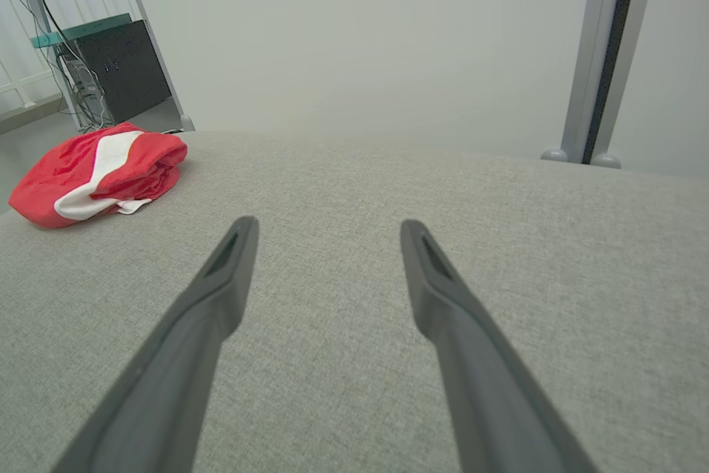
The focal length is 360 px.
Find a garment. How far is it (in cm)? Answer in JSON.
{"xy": [107, 171], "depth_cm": 35.7}
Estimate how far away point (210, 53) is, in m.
0.880
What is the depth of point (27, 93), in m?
2.430
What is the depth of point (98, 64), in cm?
176.0
